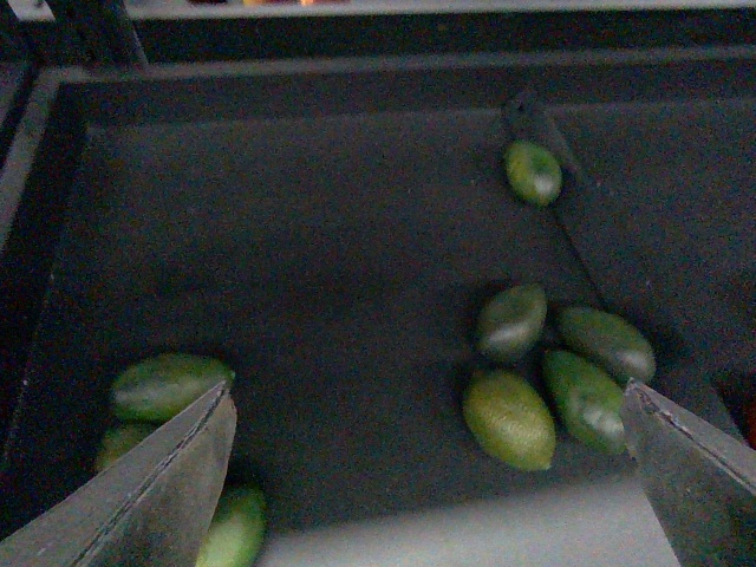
Q: Is 90cm more than the distance from the fingertips to the dark tray at (307, 261)? Return JSON.
A: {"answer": true}
